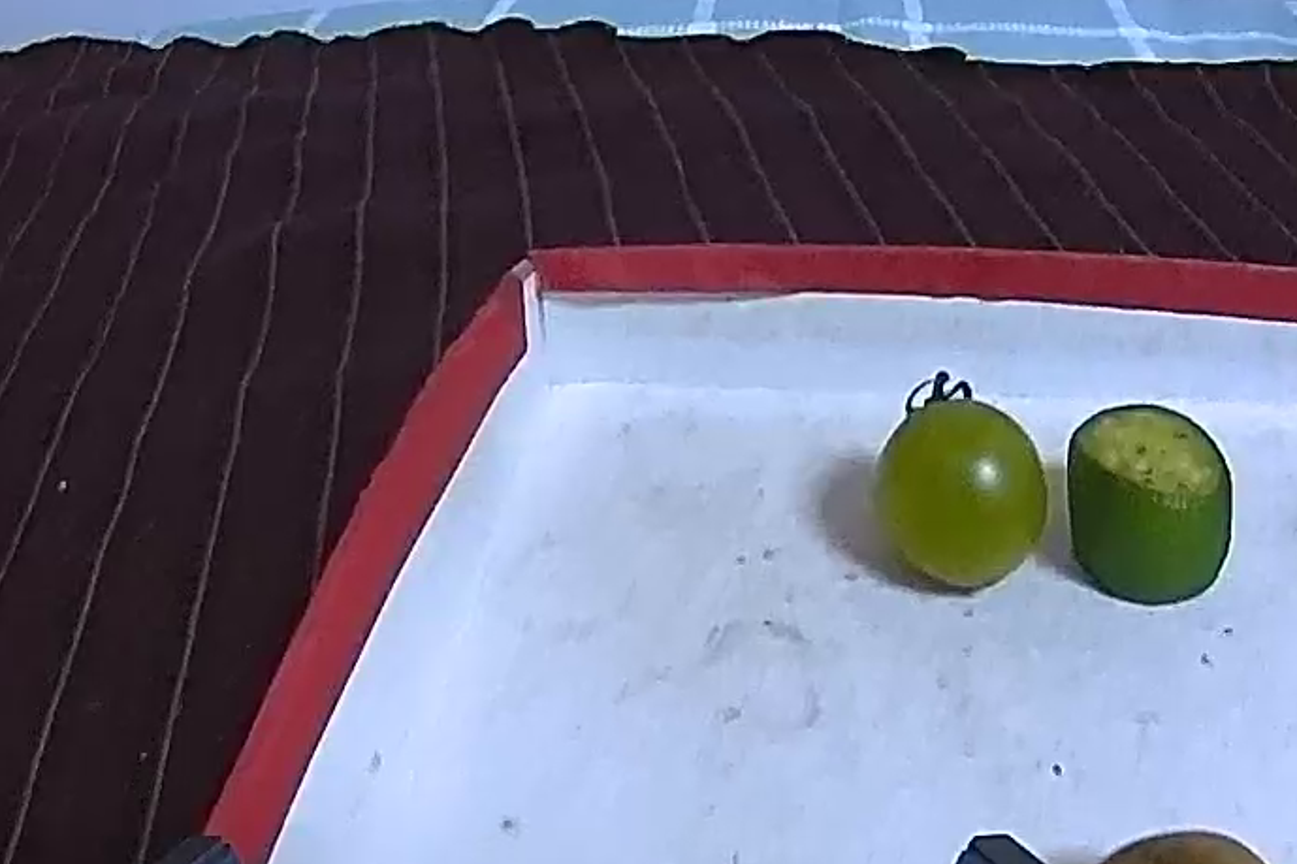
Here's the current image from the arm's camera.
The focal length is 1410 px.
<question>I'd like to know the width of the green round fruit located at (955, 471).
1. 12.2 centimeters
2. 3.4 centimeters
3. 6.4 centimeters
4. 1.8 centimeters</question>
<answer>2</answer>
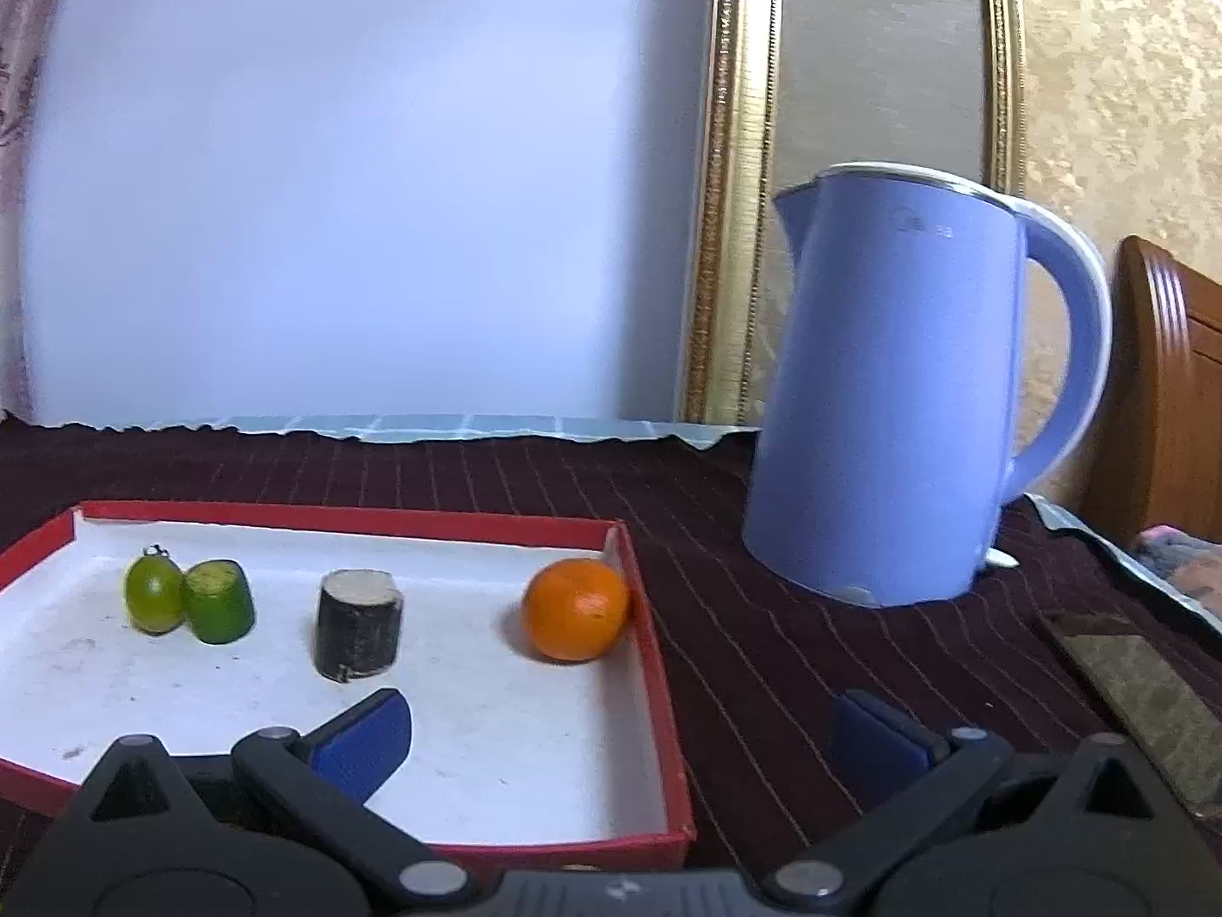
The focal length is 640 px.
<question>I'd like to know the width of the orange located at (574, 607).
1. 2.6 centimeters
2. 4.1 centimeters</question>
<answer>2</answer>
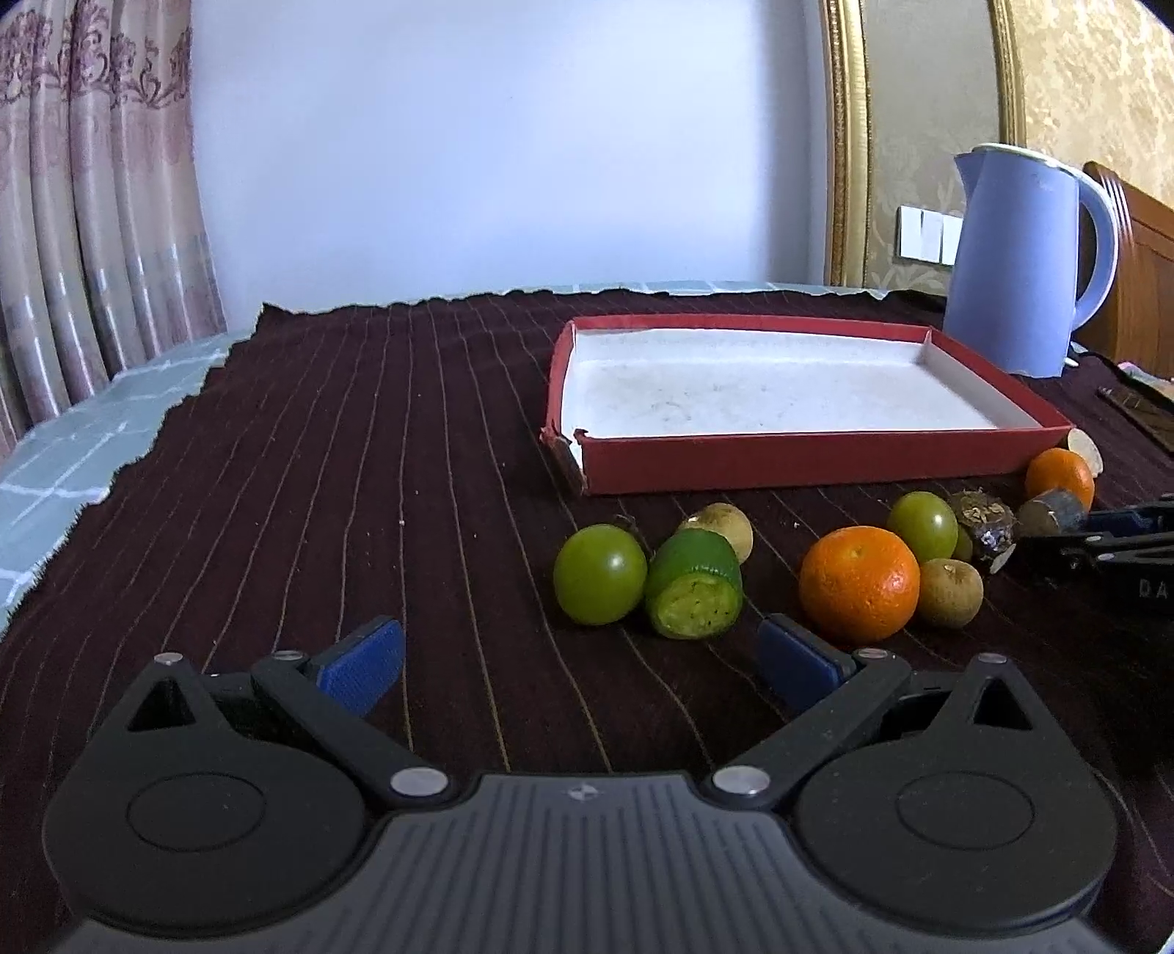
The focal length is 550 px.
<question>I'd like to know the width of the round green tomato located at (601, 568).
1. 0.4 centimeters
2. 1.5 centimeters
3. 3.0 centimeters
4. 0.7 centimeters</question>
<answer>3</answer>
